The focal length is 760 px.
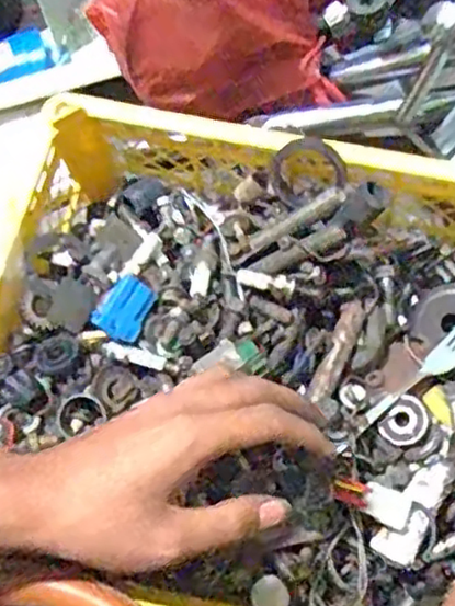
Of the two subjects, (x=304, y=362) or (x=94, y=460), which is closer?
(x=94, y=460)

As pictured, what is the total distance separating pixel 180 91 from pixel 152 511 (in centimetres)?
34.7

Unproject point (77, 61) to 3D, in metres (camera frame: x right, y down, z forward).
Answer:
(-0.130, -0.209, 0.660)

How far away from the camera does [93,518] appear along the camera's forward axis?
1.169 feet

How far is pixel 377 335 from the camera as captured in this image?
0.527 meters

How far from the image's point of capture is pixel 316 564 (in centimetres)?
46.8

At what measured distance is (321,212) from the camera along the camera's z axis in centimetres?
48.4

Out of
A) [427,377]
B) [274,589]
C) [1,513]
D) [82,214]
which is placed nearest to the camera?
[1,513]

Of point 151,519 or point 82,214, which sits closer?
point 151,519

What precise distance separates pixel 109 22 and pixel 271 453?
339mm

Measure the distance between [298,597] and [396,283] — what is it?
22.9cm

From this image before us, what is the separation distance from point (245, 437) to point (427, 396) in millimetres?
199

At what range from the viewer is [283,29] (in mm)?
570

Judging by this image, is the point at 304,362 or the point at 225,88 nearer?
the point at 304,362

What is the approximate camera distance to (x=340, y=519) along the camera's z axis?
1.545ft

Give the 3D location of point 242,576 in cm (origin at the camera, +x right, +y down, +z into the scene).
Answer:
(1.0, 17.5, 48.4)

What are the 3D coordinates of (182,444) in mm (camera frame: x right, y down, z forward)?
(-21, 68, 363)

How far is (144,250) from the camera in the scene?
519 millimetres

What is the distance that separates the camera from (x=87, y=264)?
20.32 inches

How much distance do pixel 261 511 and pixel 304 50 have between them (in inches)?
14.63

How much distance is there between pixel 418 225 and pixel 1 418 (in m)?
0.313

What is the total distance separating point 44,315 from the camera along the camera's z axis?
509 mm

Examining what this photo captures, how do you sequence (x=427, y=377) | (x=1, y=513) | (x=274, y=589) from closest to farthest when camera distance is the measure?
1. (x=1, y=513)
2. (x=274, y=589)
3. (x=427, y=377)
